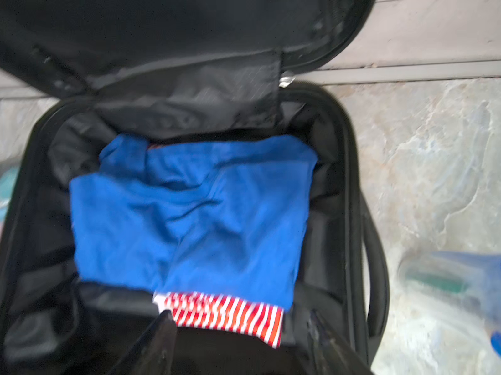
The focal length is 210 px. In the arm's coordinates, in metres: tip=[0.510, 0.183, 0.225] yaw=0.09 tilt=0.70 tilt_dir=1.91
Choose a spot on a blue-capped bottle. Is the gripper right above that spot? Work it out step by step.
Blue-capped bottle: at (482, 285)
Where the gripper would land: (257, 283)
Offset right in the image ≈ 0.170 m
Offset up in the image ≈ 0.004 m
Image right, in the arm's axes = (cos(yaw), sin(yaw)) = (cos(0.09), sin(0.09)) = (0.996, 0.090)
Image up, in the arm's axes = (-sin(yaw), cos(yaw)) = (-0.090, 0.996)
Move = offset right × image right + offset up × image up = 0.170 × (0.996, 0.090) + 0.004 × (-0.090, 0.996) = (0.169, 0.019) m
New position = tip + move = (0.510, 0.183) + (0.169, 0.019) = (0.679, 0.202) m
Length of the move = √(0.169² + 0.019²) = 0.170 m
Lined up (within 0.02 m)? 0.170 ≥ 0.02, so no
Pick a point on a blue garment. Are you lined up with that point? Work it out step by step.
Blue garment: at (193, 214)
Where the gripper would land: (257, 283)
Offset right in the image ≈ -0.077 m
Offset up in the image ≈ 0.066 m
Image right, in the arm's axes = (cos(yaw), sin(yaw)) = (cos(0.09), sin(0.09)) = (0.996, 0.090)
Image up, in the arm's axes = (-sin(yaw), cos(yaw)) = (-0.090, 0.996)
Move = offset right × image right + offset up × image up = -0.077 × (0.996, 0.090) + 0.066 × (-0.090, 0.996) = (-0.083, 0.059) m
New position = tip + move = (0.510, 0.183) + (-0.083, 0.059) = (0.427, 0.242) m
Length of the move = √((-0.083)² + 0.059²) = 0.102 m
Lined up (within 0.02 m)? 0.102 ≥ 0.02, so no
